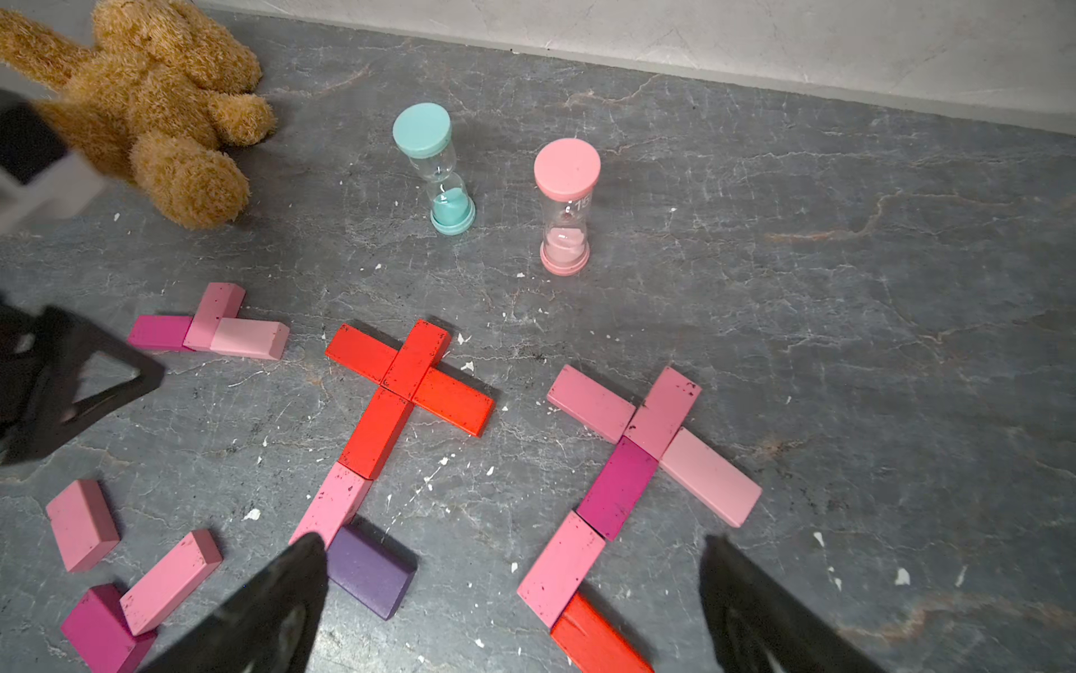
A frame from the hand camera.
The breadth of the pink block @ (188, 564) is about 3.2 cm.
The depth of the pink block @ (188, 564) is 27.1 cm.
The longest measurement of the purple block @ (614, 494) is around 5.9 cm.
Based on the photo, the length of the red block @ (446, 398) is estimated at 6.0 cm.
